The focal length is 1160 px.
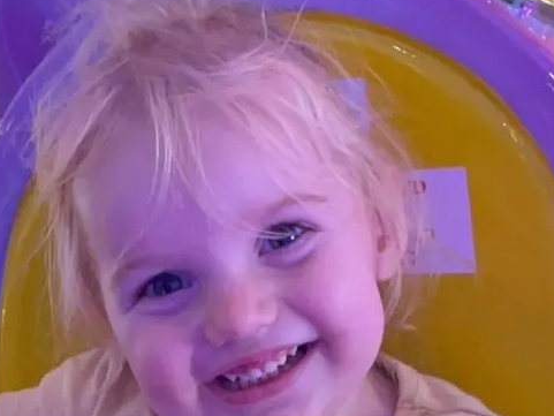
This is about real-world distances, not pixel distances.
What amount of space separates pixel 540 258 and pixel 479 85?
88 millimetres

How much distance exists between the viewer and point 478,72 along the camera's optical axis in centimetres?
57

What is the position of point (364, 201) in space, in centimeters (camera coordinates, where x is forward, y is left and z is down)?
(55, -4, 0)

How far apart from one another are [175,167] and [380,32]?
0.15 m

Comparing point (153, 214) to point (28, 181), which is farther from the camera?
point (28, 181)

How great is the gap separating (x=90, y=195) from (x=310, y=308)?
4.4 inches

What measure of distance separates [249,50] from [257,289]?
11 centimetres

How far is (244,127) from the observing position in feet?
1.67

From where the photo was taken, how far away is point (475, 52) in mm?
567

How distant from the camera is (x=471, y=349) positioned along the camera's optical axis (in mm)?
587

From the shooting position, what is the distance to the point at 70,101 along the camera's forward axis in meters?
0.55

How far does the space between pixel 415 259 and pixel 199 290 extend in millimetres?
129

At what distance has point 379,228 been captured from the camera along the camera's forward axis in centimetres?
57

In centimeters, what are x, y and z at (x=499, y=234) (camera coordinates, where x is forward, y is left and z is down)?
(57, -11, 1)

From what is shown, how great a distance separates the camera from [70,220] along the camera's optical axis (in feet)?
1.86

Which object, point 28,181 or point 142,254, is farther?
point 28,181

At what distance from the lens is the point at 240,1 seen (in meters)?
0.58

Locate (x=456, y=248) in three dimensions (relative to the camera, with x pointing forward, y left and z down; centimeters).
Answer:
(58, -9, 2)

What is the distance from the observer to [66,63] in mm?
635

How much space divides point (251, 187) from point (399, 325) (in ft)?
0.46
